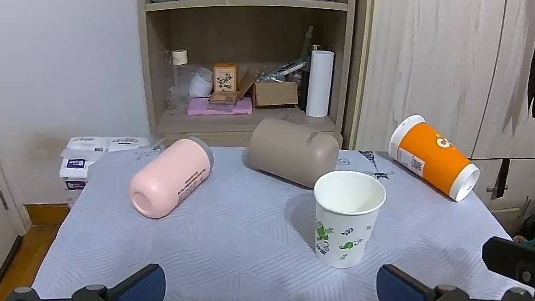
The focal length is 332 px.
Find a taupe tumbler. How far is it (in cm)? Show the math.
Position in the image: (292, 158)
Edges: (252, 138), (335, 165)
Apparent span = √((335 - 252)² + (165 - 138)²) = 87 px
Real span ≈ 11.6 cm
Distance = focal length · real span / apparent span = 332 · 11.6 / 87 = 44.3 cm
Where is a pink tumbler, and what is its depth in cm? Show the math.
Position in the image: (171, 184)
Edges: (153, 158), (188, 195)
Apparent span = √((188 - 153)² + (195 - 158)²) = 51 px
Real span ≈ 6.0 cm
Distance = focal length · real span / apparent span = 332 · 6.0 / 51 = 39.1 cm
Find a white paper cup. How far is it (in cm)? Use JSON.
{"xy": [347, 218], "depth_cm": 28.0}
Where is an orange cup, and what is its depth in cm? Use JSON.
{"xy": [432, 162], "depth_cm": 43.5}
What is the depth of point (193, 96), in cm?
91.4
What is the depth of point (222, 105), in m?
0.870
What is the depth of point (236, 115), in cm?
85.2
